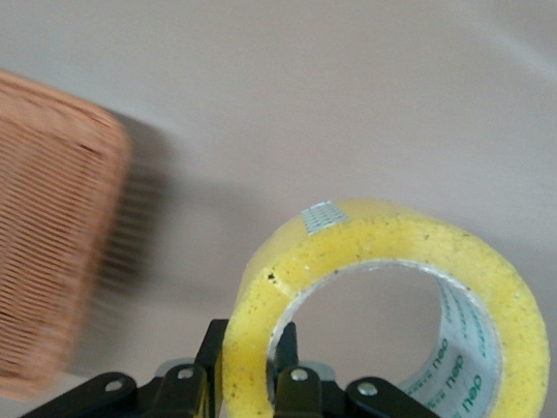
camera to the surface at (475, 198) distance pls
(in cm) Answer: 36.9 cm
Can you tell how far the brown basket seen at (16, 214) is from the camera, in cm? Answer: 36.6 cm
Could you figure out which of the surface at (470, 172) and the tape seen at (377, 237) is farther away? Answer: the surface at (470, 172)
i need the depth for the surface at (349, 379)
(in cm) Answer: 38.1 cm
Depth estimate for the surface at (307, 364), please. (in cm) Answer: 13.4 cm
